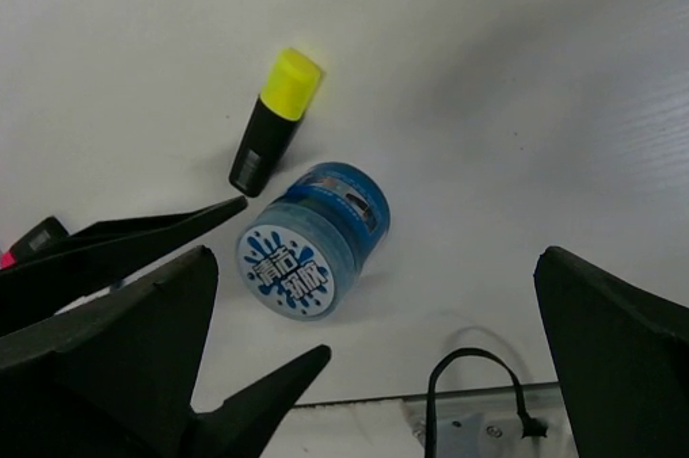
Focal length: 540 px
what is distance of the yellow highlighter at (286, 94) to the camera
(A) 29.5 cm (B) 56.1 cm (C) 15.5 cm (D) 8.1 cm

A

Where does the yellow highlighter at (286, 94) sit laterally compared with the fingertips?
(A) 5.0 cm right (B) 5.0 cm left

B

